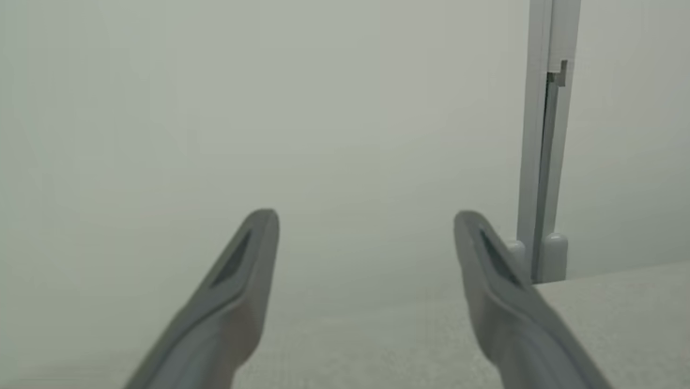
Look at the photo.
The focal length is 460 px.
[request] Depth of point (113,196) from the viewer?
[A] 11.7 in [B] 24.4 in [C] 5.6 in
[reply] B
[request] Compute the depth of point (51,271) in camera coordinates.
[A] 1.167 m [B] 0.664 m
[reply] B
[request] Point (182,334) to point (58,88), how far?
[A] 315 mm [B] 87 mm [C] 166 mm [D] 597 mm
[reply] D
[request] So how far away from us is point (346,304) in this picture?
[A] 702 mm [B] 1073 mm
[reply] A
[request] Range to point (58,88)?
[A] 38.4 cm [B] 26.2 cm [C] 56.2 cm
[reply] C
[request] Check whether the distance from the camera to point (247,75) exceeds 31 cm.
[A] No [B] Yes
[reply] B
